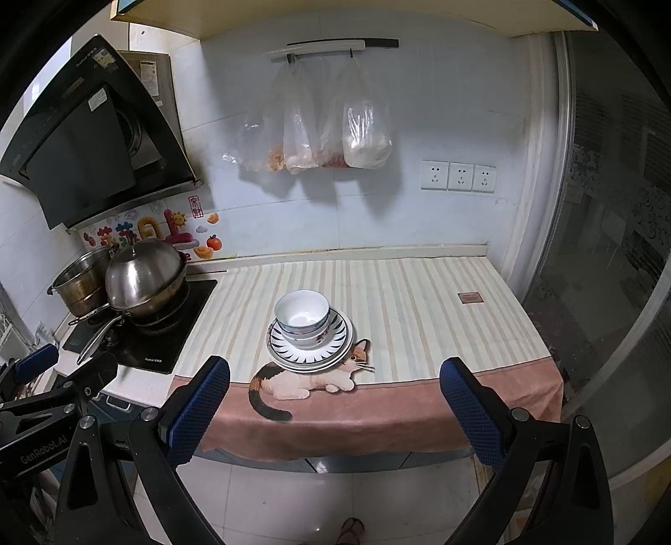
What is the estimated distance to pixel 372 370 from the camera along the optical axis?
533 millimetres

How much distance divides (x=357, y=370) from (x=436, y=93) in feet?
2.44

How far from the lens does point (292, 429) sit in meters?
0.45

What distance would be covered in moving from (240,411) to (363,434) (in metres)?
0.26

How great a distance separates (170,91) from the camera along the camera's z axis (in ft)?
1.56

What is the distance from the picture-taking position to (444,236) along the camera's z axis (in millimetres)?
815

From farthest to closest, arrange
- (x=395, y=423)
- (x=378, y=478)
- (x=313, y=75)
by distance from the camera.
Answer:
(x=378, y=478) → (x=313, y=75) → (x=395, y=423)

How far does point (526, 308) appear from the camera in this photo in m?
0.72

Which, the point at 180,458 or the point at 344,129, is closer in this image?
the point at 180,458

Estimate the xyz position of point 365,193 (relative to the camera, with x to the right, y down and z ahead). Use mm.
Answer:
(95, -270, 732)

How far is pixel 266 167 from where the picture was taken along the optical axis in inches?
24.13

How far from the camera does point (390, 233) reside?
81.8 cm

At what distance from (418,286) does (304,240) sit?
1.289 ft

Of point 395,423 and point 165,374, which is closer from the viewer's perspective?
point 395,423

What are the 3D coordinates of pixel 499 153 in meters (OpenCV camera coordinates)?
(0.518, -0.407, 0.609)

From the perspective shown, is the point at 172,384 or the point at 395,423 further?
the point at 172,384

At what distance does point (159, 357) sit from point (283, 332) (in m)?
0.40

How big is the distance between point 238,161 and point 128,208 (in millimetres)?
464

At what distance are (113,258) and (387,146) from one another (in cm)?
81.4

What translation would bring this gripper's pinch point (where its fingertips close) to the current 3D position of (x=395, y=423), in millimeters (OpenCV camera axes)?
(117, 231, 306)

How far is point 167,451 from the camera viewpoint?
5.7 cm

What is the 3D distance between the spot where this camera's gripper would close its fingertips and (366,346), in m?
0.48

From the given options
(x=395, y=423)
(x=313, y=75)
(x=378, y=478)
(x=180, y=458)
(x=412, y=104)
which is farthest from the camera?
(x=378, y=478)

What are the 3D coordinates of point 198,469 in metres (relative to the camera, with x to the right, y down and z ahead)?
(-0.670, 0.923, 0.909)

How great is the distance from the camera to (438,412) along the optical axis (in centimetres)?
43.4

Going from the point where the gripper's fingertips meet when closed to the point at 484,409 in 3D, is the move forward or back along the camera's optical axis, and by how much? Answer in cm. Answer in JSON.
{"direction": "back", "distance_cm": 5.9}

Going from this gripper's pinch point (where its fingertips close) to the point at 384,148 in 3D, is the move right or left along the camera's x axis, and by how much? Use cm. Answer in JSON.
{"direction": "right", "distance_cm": 11.8}
